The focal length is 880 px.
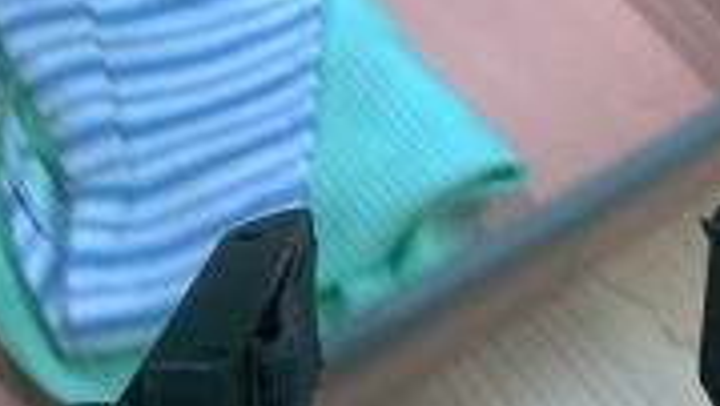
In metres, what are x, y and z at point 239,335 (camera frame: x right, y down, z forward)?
(-0.010, 0.011, 0.074)

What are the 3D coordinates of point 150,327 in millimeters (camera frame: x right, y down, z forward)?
(-45, 27, 194)

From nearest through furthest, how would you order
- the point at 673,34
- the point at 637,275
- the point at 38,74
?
1. the point at 38,74
2. the point at 637,275
3. the point at 673,34

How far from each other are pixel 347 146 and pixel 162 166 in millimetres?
44

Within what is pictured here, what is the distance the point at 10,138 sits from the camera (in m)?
0.215

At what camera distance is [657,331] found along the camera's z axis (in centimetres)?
22.9

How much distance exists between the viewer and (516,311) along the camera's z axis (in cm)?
22.9

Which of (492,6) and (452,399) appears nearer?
(452,399)

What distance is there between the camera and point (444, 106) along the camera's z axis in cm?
21.9

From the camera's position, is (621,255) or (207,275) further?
(621,255)

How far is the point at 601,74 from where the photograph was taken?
26.6cm

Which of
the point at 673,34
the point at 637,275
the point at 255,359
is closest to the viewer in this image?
the point at 255,359

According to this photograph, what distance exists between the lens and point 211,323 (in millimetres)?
77

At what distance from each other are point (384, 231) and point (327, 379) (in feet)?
0.275

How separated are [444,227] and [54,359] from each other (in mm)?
93

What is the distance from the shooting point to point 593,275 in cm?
23.6

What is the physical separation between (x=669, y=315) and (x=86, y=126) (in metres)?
0.156

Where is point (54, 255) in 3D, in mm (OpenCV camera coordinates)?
(-69, 12, 206)

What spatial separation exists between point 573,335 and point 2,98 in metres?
0.155

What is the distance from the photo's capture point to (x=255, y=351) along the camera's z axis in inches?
2.96

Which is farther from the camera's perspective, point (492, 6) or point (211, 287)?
point (492, 6)

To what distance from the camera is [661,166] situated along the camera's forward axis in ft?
0.486

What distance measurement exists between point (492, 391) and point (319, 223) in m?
0.061
